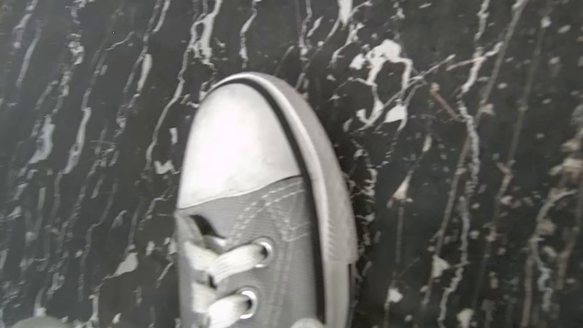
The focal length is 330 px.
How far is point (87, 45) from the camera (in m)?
0.28
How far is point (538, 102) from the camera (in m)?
0.13
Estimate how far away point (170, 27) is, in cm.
23.8
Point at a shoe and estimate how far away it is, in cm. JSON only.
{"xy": [265, 220], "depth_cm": 12.0}
